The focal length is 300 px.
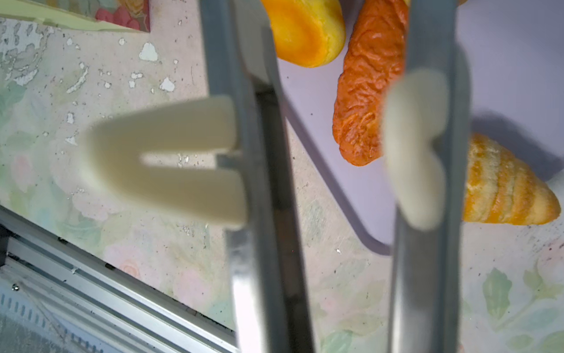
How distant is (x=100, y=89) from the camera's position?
368 millimetres

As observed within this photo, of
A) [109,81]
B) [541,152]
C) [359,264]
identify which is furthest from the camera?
[109,81]

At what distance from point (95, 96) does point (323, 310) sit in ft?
1.10

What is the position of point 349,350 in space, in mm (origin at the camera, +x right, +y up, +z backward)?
(79, -184, -340)

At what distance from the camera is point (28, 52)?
0.39m

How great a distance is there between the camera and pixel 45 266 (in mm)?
461

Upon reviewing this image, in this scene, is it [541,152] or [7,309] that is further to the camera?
[7,309]

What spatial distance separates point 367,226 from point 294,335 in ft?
0.81

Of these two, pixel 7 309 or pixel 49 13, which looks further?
pixel 7 309

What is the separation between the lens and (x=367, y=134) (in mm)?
248

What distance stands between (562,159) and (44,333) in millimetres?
653

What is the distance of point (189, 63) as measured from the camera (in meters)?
0.33

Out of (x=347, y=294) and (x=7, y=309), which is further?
(x=7, y=309)

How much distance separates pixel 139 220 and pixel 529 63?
1.423 feet

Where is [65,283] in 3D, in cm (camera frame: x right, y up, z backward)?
(-27.1, -12.8, -45.9)

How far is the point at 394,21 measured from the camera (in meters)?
0.21

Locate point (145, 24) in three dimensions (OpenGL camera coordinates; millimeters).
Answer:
(-131, 142, -323)

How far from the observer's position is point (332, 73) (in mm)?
274

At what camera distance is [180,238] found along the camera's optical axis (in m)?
0.38

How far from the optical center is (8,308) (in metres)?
0.50

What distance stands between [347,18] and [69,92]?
0.32 metres

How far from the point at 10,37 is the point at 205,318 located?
369mm

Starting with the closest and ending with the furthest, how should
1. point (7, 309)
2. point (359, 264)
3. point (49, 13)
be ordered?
point (49, 13), point (359, 264), point (7, 309)
